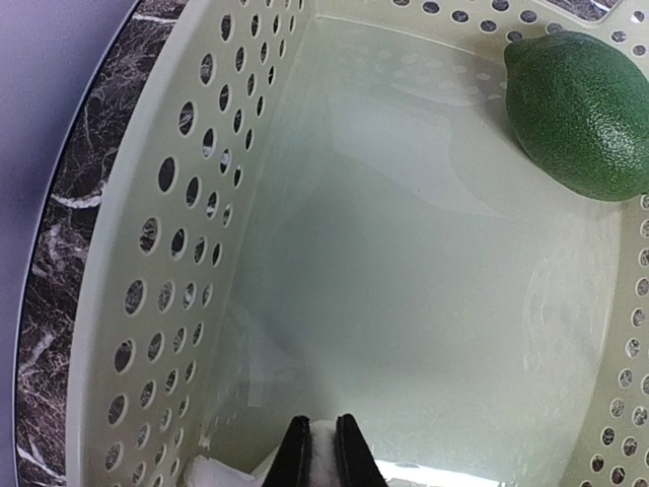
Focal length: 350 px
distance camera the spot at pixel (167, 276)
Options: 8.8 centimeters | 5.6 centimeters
8.8 centimeters
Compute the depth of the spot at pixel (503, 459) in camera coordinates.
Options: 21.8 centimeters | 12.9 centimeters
12.9 centimeters
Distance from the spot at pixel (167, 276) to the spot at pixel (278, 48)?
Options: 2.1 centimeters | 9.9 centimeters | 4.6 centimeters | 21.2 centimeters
9.9 centimeters
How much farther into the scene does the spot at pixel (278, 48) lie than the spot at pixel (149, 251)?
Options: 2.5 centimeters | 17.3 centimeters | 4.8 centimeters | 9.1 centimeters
4.8 centimeters
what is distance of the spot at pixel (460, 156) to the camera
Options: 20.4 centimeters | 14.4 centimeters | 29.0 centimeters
14.4 centimeters
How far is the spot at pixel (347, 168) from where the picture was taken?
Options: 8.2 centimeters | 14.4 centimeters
14.4 centimeters
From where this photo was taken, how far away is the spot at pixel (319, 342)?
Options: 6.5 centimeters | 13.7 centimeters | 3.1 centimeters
13.7 centimeters
